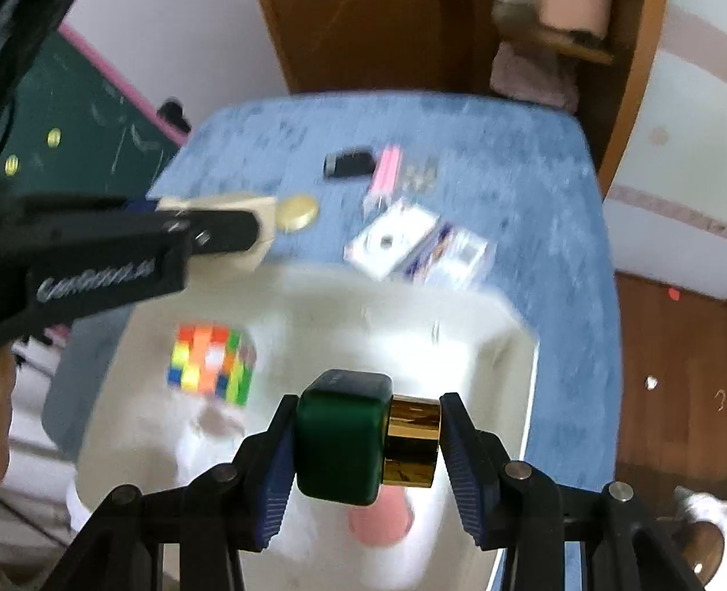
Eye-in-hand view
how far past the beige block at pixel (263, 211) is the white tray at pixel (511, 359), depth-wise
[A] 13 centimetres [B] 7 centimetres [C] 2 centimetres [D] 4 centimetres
B
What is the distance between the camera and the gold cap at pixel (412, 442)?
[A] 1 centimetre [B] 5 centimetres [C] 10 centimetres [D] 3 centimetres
C
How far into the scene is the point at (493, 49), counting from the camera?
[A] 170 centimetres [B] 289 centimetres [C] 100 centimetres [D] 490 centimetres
C
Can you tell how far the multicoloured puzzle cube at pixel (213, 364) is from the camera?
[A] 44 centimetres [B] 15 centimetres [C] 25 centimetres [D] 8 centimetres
C
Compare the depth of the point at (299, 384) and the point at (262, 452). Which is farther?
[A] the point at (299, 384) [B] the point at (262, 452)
A
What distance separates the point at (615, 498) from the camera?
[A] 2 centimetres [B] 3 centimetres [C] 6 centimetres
C
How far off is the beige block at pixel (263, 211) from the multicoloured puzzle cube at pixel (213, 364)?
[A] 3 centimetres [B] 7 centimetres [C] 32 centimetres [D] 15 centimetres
D
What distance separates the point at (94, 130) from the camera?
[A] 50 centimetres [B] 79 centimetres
A
